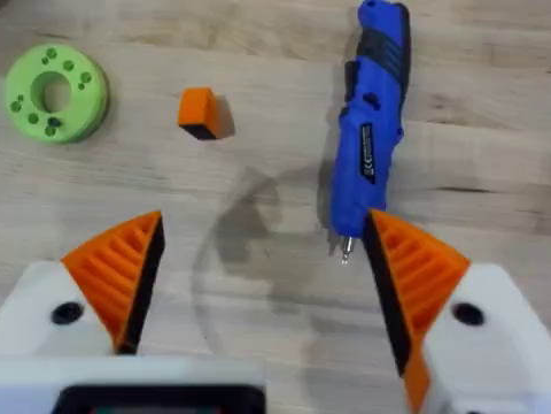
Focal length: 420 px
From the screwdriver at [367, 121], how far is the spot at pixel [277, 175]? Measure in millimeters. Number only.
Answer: 95
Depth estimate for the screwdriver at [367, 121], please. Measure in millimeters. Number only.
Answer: 351
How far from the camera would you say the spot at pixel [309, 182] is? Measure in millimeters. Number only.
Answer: 393
